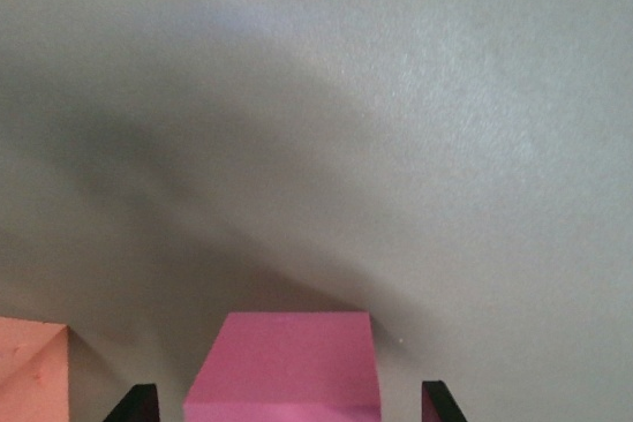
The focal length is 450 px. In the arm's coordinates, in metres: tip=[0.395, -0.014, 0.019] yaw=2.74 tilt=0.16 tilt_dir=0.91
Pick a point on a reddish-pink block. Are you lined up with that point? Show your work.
Reddish-pink block: at (283, 402)
Where the gripper would land: (291, 387)
Offset right in the picture ≈ 0.002 m
Offset up in the picture ≈ 0.019 m, after correcting for the viewing angle (in raw pixels, the point is below the landing spot)
Picture right, in the arm's axes = (cos(yaw), sin(yaw)) = (cos(2.74), sin(2.74)) = (-0.920, 0.391)
Picture up, in the arm's axes = (-sin(yaw), cos(yaw)) = (-0.391, -0.920)
Move = offset right × picture right + offset up × picture up = 0.002 × (-0.920, 0.391) + 0.019 × (-0.391, -0.920) = (-0.009, -0.017) m
New position = tip + move = (0.395, -0.014) + (-0.009, -0.017) = (0.386, -0.031) m
Distance to move = √((-0.009)² + (-0.017)²) = 0.019 m
Lined up (within 0.02 m)? 0.019 < 0.02, so yes
